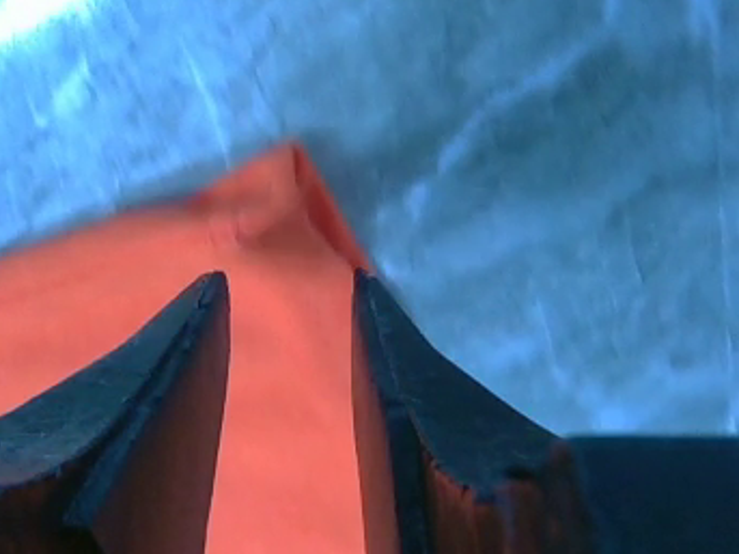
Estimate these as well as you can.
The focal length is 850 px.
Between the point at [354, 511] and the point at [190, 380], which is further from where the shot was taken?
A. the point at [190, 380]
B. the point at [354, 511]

B

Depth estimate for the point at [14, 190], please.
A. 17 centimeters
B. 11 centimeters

A

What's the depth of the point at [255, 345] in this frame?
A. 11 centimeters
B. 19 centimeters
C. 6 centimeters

B

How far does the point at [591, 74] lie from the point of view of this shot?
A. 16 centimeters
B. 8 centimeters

A

